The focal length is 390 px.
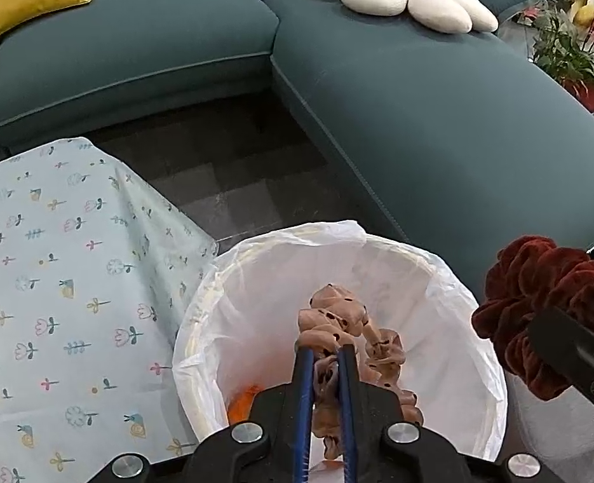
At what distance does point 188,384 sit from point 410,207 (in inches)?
16.76

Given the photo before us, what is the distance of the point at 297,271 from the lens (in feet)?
1.179

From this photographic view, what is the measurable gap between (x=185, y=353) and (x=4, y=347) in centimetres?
17.5

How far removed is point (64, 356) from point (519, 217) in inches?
22.99

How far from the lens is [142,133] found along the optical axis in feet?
3.461

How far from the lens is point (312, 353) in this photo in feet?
0.367

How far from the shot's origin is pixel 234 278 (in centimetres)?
30.4

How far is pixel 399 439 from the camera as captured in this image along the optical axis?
0.070m

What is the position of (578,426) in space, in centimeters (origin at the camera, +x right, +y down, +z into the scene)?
(43.1, 28.5, 43.9)

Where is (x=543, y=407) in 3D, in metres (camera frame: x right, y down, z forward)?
(0.363, 0.245, 0.458)

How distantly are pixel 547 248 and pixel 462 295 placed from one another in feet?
0.637

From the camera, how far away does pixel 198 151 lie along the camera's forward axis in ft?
3.442

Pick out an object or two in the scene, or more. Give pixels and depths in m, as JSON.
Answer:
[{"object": "flowered tablecloth", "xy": [37, 256], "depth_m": 0.312}, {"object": "white-lined trash bin", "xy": [222, 306], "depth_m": 0.294}, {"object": "teal L-shaped sofa", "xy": [419, 110], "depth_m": 0.599}, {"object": "tan spotted scrunchie", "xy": [356, 332], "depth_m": 0.138}]

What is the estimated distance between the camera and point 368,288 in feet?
1.272

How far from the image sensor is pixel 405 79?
2.118ft

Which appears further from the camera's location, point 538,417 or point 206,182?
point 206,182

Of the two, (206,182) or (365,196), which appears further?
(206,182)

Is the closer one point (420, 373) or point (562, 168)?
point (420, 373)
